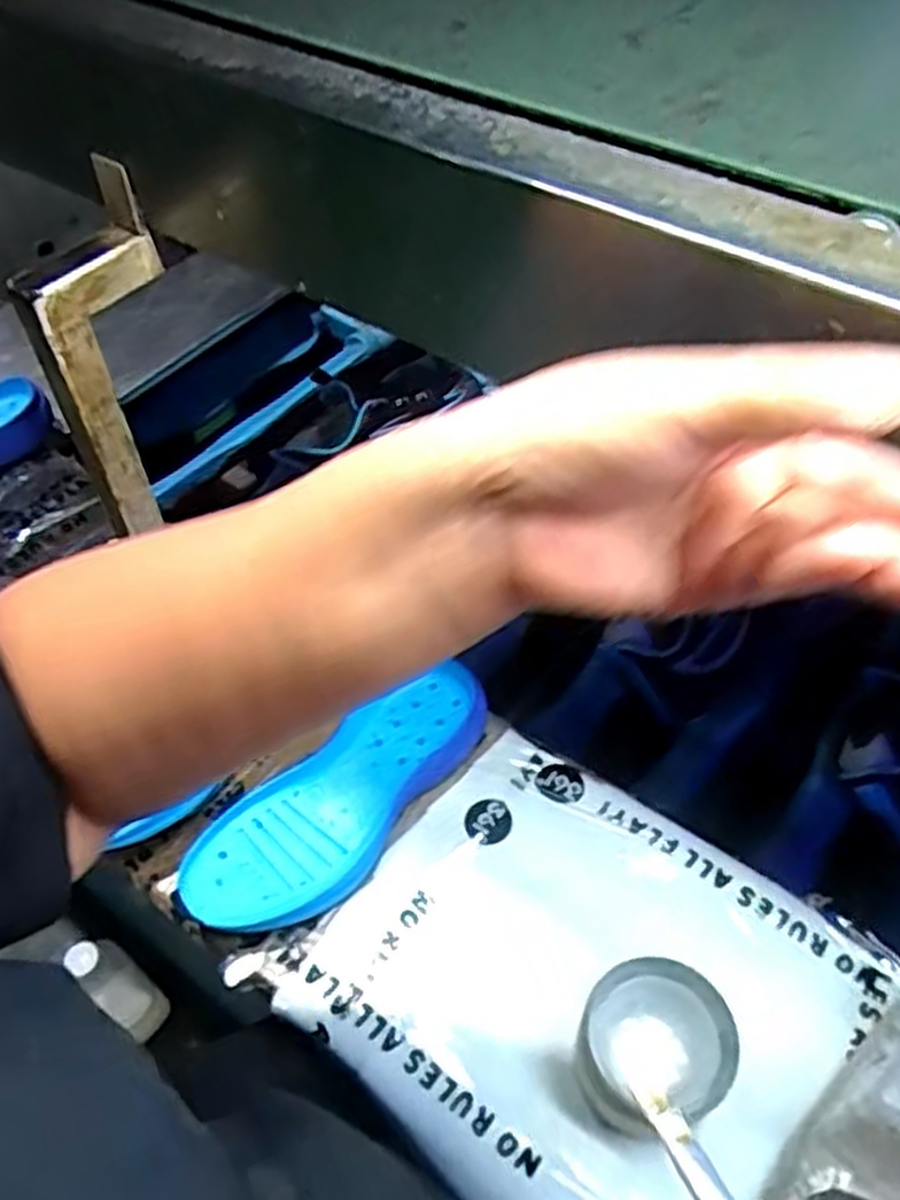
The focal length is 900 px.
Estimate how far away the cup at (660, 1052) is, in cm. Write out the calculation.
Edges: (649, 956), (648, 1136)
Physical size ~ 10.0 cm
Size in pixels = sqrt((649 - 648)**2 + (1136 - 956)**2) = 180 px
Depth = focal length * physical size / size in pixels = 900 * 10.0 / 180 = 50.0 cm
